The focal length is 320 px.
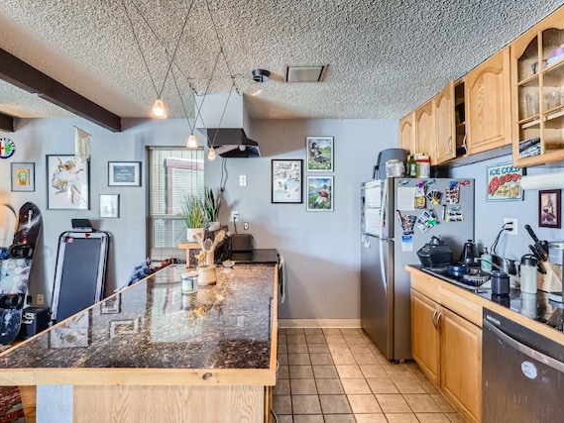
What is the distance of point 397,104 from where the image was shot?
3.02 m

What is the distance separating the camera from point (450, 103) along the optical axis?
8.05ft

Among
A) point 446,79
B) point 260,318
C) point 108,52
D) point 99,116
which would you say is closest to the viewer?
point 260,318

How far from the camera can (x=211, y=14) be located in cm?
165

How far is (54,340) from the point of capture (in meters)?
1.12

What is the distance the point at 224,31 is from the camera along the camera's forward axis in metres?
1.80

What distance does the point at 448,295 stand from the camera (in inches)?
81.0

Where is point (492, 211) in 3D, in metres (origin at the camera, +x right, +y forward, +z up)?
(1.64, 2.46, 0.00)

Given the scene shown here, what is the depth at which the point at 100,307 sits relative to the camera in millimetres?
1495

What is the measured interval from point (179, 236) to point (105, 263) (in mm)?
841

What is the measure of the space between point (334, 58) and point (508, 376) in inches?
79.8

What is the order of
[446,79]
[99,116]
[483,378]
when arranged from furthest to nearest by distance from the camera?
1. [99,116]
2. [446,79]
3. [483,378]

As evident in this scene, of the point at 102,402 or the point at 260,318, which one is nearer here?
the point at 102,402

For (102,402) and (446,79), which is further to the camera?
(446,79)

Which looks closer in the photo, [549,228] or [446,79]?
[549,228]

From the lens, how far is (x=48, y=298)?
361cm

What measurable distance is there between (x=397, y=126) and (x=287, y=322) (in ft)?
8.29

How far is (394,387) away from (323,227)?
1.68 meters

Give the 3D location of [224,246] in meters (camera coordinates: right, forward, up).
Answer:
(-0.54, 2.99, -0.33)

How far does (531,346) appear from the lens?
4.36ft

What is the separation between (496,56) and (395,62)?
60cm

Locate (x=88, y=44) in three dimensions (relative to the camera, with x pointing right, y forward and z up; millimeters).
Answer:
(-1190, 1953, 1032)

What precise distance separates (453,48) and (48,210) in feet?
13.8
